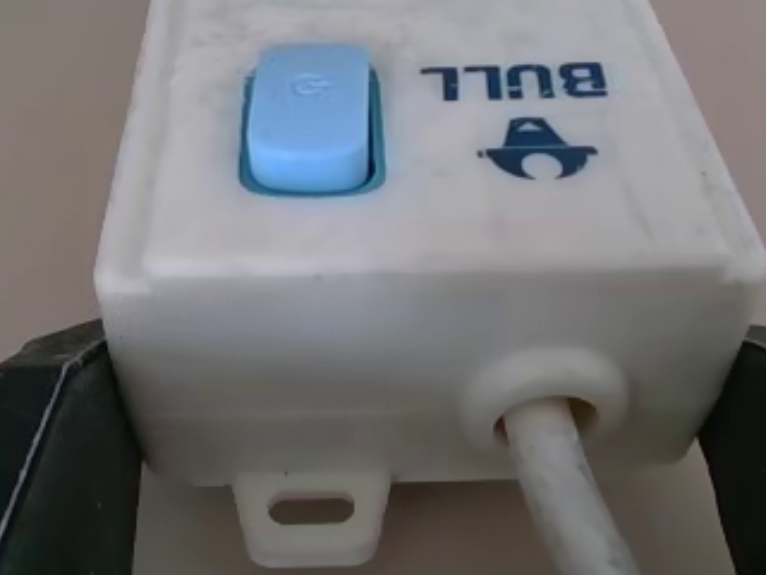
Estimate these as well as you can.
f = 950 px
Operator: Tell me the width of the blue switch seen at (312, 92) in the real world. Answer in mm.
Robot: 11 mm
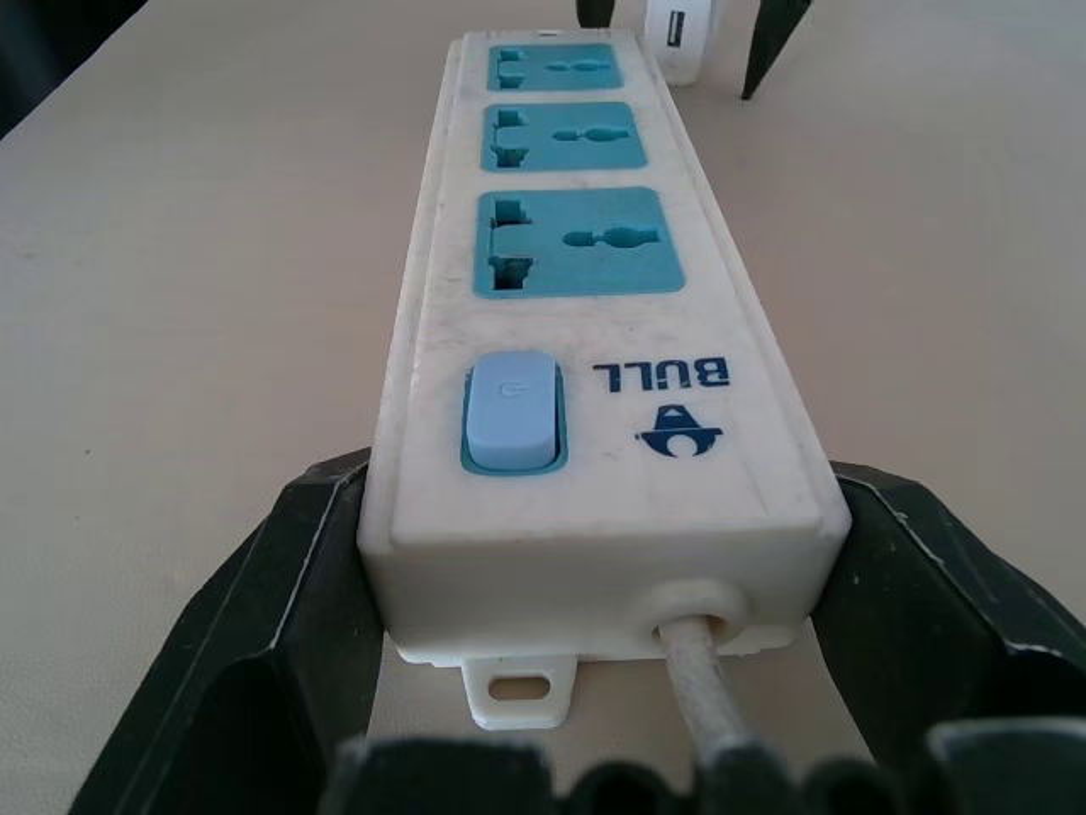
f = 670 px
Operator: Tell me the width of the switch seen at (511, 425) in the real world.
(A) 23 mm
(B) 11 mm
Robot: B
